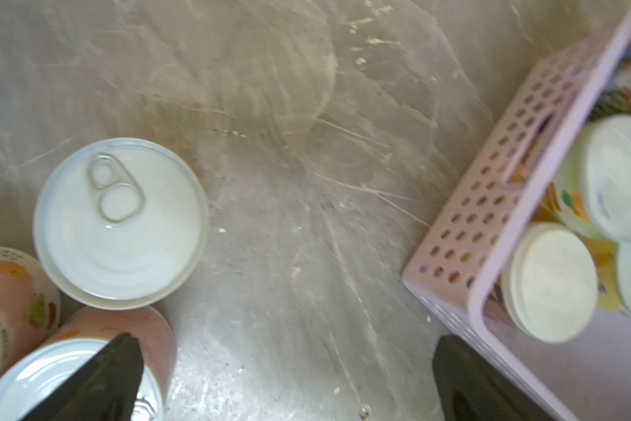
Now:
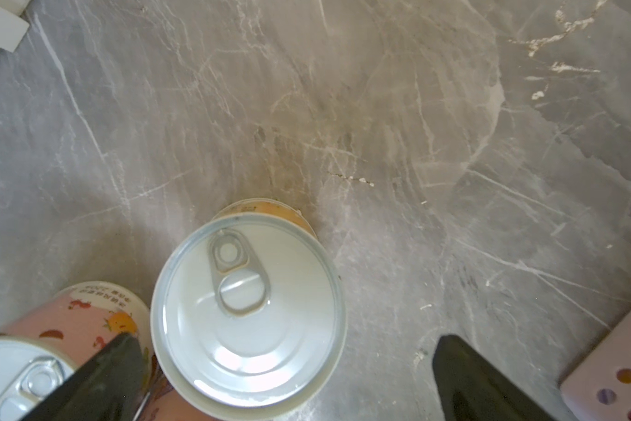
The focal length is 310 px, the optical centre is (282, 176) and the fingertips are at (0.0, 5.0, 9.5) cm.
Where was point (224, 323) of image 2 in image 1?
[104, 232]
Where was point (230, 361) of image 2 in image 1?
[111, 263]
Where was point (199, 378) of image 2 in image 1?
[85, 281]
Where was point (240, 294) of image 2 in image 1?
[117, 207]
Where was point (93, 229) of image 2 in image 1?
out of view
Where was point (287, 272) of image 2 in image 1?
[157, 184]
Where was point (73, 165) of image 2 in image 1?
out of view
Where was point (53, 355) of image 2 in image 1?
out of view
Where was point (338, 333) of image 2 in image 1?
[203, 230]
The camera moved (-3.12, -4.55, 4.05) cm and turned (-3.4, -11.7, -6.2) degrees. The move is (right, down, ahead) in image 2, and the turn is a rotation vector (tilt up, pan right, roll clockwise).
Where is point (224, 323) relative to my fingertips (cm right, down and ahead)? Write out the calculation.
In image 1: (104, 232)
Lens distortion: small
Without the rotation = (104, 232) rotated by (3.4, 11.7, 6.2) degrees = (178, 195)
Parallax in y = 195 - 323 = -128 px
Pixels from centre = 195 - 176 = 19 px
Depth = (focal length × move down - pixels from centre × move ahead) / parallax = (310 × (-4.55) - 19 × 4.05) / (-128) = (-1410.5 - 76.95) / (-128) = -1487.45 / (-128) = 11.6 cm
Right of the camera ≈ -2.2 cm
Down from the camera ≈ 5.2 cm
From the fingertips = (right, down, depth) - fingertips = (-2.2, 5.2, 11.6) - (0.0, 5.0, 9.5) = (-2.2, 0.2, 2.1) cm
Is that point where the fingertips would close? no
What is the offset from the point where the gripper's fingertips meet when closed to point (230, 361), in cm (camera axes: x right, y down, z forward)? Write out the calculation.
In image 1: (111, 263)
Lens distortion: small
Without the rotation = (111, 263) rotated by (3.4, 11.7, 6.2) degrees = (181, 223)
Parallax in y = 223 - 361 = -138 px
Pixels from centre = 223 - 176 = 47 px
Depth = (focal length × move down - pixels from centre × move ahead) / parallax = (310 × (-4.55) - 47 × 4.05) / (-138) = (-1410.5 - 190.35) / (-138) = -1600.85 / (-138) = 11.6 cm
Right of the camera ≈ -2.0 cm
Down from the camera ≈ 6.5 cm
From the fingertips = (right, down, depth) - fingertips = (-2.0, 6.5, 11.6) - (0.0, 5.0, 9.5) = (-2.0, 1.5, 2.1) cm
Is that point where the fingertips would close? no
